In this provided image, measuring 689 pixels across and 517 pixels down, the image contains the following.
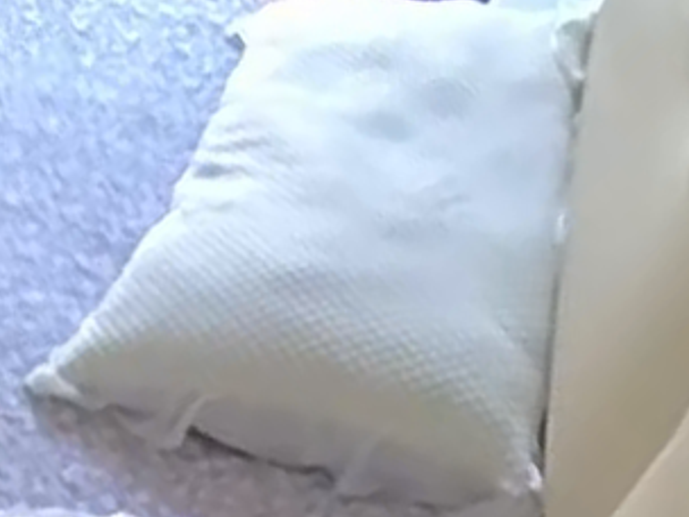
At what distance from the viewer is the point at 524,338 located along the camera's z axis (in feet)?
4.69

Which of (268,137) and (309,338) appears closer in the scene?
(309,338)

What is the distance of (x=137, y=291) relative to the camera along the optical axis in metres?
1.44

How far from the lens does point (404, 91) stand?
1600mm

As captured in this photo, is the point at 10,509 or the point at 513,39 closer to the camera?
the point at 10,509

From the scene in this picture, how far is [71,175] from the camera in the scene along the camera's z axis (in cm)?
164.6

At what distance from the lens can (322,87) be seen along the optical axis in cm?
162.0

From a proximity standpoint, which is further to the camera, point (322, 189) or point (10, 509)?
point (322, 189)

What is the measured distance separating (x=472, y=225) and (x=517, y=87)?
0.20 meters

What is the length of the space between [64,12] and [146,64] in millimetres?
121

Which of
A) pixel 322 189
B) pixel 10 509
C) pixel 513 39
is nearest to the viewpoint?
pixel 10 509

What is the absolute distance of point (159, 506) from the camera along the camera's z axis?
4.440ft

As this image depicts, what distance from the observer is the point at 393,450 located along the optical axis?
135.2 cm

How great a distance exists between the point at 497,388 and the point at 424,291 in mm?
113

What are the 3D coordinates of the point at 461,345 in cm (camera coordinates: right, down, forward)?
(10.0, 7.6, 139.7)

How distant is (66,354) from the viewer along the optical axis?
4.698 feet

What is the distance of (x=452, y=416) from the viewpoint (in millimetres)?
1349

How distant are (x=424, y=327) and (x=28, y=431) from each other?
360 mm

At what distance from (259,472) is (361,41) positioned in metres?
0.53

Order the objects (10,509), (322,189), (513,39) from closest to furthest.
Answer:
(10,509), (322,189), (513,39)

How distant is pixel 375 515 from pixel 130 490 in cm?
20.9

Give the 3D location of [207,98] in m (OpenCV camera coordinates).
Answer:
(-0.154, -0.180, 1.762)

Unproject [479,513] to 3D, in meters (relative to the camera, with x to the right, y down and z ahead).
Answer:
(0.110, 0.211, 1.336)
